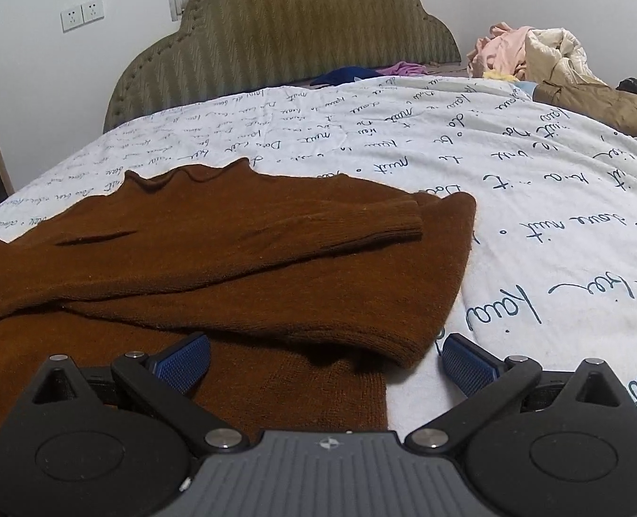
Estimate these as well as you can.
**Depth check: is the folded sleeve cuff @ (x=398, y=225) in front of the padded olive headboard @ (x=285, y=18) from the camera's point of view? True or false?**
true

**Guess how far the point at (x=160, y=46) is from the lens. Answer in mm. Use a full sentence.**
The point at (x=160, y=46) has a depth from the camera of 1067 mm.

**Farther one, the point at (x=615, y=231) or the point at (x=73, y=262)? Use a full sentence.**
In this photo, of the point at (x=615, y=231) and the point at (x=73, y=262), the more distant one is the point at (x=73, y=262).

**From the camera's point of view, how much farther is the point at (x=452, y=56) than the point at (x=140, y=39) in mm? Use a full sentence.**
The extra depth of the point at (x=452, y=56) over the point at (x=140, y=39) is 895 mm.

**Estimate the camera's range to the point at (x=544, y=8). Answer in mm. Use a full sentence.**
Along the camera's viewing axis, the point at (x=544, y=8) is 1347 mm out.

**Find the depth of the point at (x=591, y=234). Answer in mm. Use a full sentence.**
The range from the camera to the point at (x=591, y=234) is 179 mm.

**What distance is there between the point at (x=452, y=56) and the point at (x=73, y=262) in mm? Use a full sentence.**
The point at (x=452, y=56) and the point at (x=73, y=262) are 2430 mm apart.

